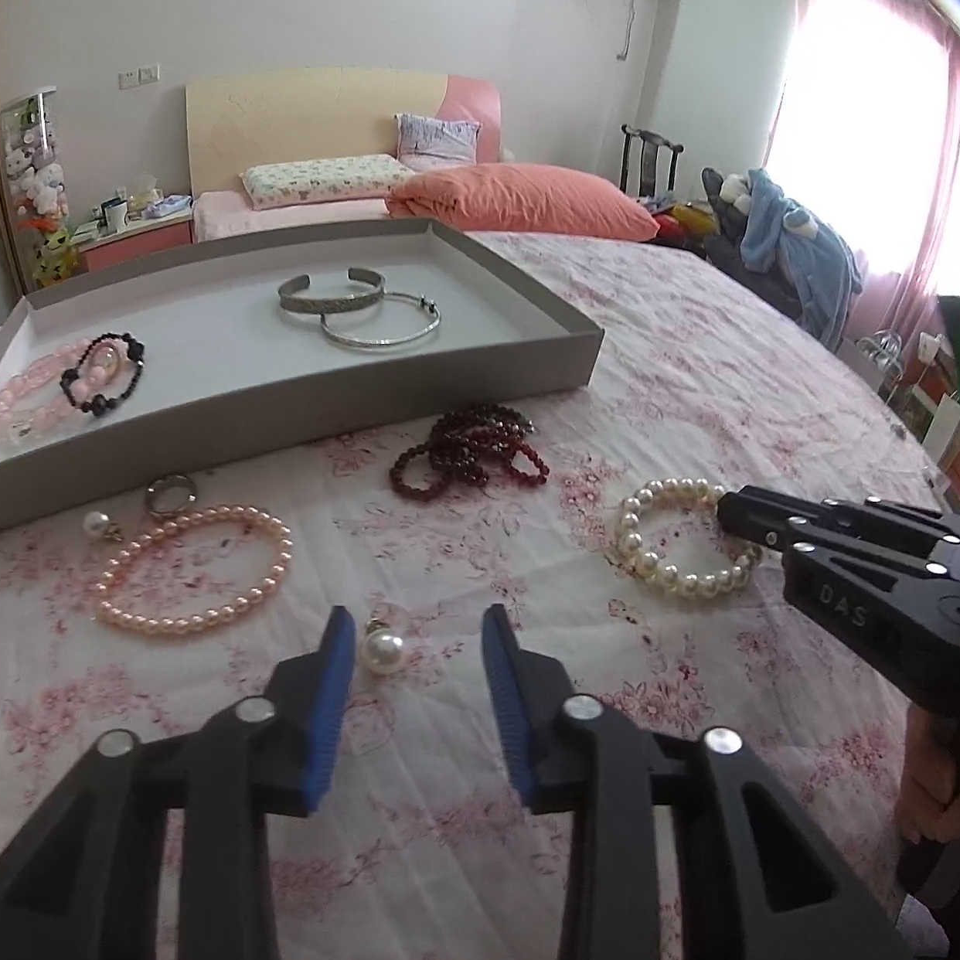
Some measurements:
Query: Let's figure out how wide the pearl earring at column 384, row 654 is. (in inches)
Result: 0.5 inches
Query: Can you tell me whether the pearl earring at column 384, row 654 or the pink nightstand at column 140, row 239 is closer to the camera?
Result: the pearl earring
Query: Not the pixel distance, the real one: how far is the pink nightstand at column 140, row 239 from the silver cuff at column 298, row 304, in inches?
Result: 67.8 inches
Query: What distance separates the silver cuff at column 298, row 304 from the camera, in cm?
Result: 25.5 centimetres
